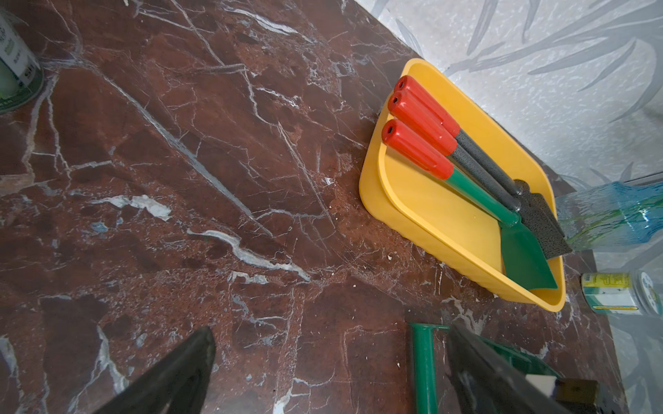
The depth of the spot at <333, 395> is 0.228 meters.
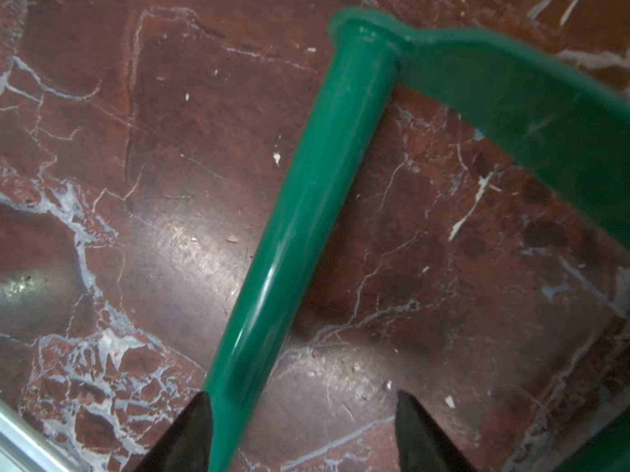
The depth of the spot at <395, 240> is 0.124 meters.
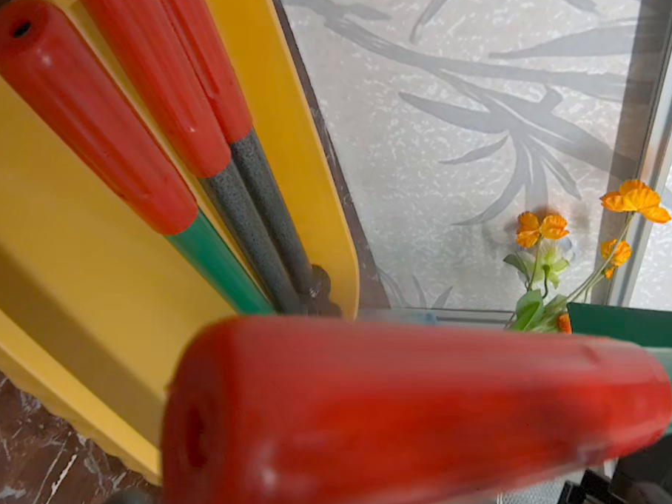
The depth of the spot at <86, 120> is 0.178 meters.
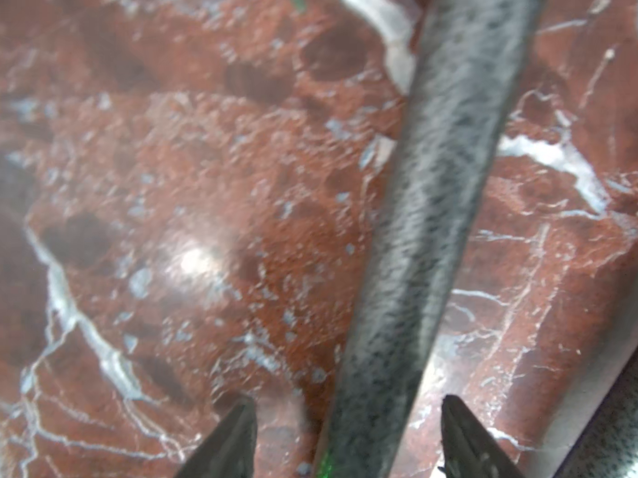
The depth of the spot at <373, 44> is 0.079 meters.
